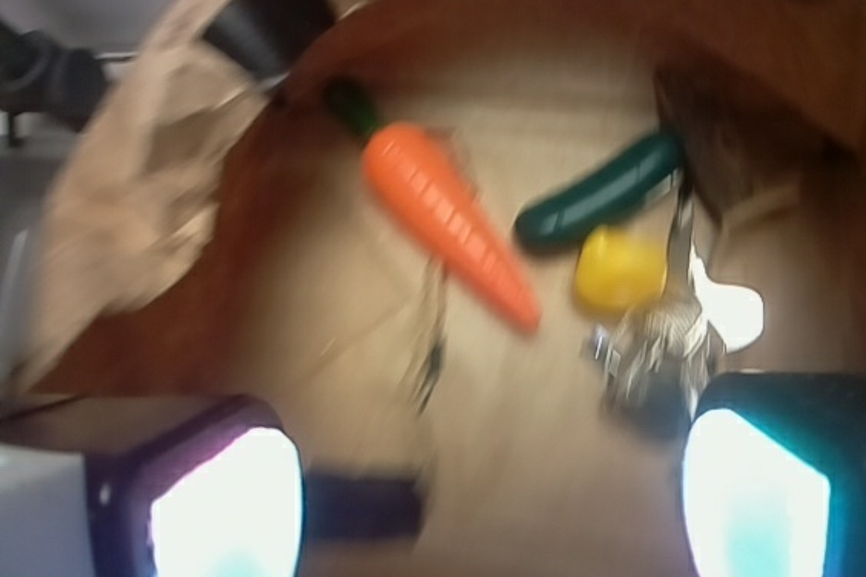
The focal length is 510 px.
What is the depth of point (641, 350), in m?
0.192
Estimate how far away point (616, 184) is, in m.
0.197
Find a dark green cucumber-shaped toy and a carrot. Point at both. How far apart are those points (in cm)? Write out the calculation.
Dark green cucumber-shaped toy: pixel (605, 197), depth ~ 19.6 cm
Carrot: pixel (407, 169), depth ~ 20.1 cm
Difference across the image ~ 7.8 cm
Depth difference = 20.1 - 19.6 = 0.5 cm
Distance = sqrt(difference across the image**2 + depth difference**2) = sqrt(7.8**2 + 0.5**2) = 7.8 cm
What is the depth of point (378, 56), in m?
0.227
